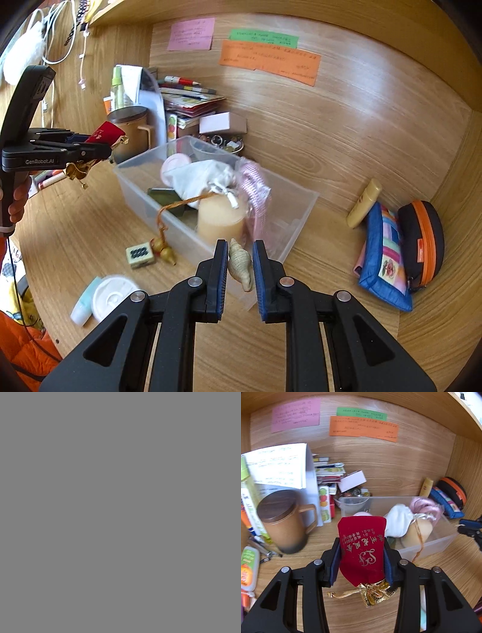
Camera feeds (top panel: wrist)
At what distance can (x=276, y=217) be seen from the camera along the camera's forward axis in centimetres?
30.1

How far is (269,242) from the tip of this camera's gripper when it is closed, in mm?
147

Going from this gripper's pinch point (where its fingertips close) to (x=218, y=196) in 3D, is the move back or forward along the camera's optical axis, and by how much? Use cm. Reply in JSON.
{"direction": "forward", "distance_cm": 8.9}

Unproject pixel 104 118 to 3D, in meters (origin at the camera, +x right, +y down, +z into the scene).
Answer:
(-0.363, -0.223, 0.376)

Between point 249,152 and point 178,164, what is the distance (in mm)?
176

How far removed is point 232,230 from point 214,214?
0.03 metres

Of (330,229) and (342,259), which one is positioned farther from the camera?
(330,229)

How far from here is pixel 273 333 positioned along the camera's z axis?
168 mm

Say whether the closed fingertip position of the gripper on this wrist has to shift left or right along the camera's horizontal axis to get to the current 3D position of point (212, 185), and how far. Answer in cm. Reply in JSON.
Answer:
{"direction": "left", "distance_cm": 3.1}

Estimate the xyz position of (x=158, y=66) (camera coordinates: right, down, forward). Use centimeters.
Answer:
(-22.3, -37.9, 39.3)

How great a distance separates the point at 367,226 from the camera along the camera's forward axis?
0.26m

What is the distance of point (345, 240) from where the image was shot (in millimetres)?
289

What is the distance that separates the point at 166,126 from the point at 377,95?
0.40 m

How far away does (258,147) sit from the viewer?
1.274ft

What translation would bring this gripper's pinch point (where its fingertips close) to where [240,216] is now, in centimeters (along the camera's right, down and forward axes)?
(0.2, -1.9, 7.1)

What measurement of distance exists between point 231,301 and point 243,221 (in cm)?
9.6

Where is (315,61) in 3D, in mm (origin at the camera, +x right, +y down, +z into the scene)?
(135, -242, 236)

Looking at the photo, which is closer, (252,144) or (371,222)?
(371,222)

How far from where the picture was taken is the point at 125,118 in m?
0.28

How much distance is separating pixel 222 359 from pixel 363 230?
0.34 m

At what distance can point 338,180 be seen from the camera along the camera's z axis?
1.084 feet

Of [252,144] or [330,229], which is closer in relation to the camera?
[330,229]

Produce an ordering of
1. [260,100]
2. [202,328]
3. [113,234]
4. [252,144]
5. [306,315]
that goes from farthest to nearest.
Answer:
[252,144] > [260,100] > [113,234] > [202,328] > [306,315]

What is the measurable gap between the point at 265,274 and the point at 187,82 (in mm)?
420

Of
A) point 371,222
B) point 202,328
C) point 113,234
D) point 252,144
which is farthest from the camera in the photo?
point 252,144

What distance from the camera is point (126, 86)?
289mm

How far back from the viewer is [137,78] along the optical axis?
0.757 feet
